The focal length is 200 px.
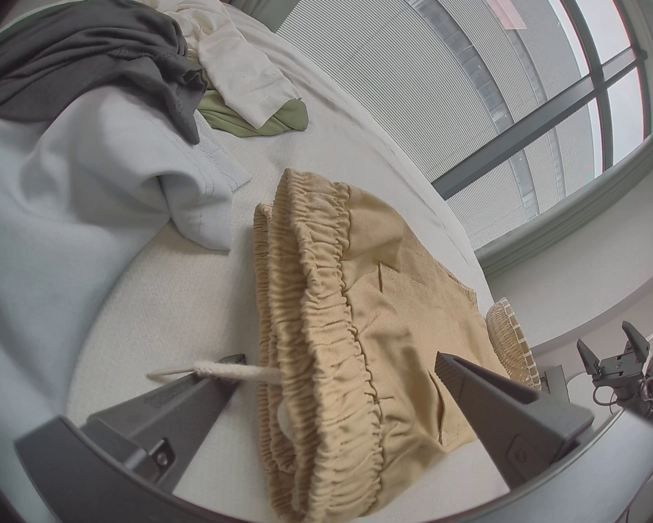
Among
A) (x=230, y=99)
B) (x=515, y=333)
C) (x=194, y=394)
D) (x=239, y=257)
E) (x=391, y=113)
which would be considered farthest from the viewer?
(x=391, y=113)

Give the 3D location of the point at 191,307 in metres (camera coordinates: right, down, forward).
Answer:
(-0.059, 0.020, 0.079)

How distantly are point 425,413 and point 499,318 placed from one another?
475 mm

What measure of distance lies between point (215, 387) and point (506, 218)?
1.915 meters

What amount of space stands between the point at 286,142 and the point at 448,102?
1230mm

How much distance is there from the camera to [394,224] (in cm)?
13.5

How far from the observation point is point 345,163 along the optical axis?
0.854 ft

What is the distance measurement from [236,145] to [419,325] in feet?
0.680

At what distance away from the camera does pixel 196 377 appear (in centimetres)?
6.2

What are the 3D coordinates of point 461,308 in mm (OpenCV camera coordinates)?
(204, 72, 267)

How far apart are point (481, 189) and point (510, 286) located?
3.231 feet

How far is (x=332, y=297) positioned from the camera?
0.072m

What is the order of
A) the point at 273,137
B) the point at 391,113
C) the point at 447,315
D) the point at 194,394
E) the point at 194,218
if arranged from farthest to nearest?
the point at 391,113, the point at 447,315, the point at 273,137, the point at 194,218, the point at 194,394

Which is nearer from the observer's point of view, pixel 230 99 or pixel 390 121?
pixel 230 99

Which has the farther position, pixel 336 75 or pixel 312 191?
pixel 336 75

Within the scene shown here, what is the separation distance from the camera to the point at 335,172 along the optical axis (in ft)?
0.739

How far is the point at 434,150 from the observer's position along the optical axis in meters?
1.066

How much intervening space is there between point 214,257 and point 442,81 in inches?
52.59

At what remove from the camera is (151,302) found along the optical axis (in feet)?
0.224

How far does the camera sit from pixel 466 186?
110.8cm

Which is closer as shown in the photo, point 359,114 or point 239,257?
point 239,257

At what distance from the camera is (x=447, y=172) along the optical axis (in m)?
1.177

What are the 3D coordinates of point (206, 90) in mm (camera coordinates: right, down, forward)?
(-100, -139, 121)
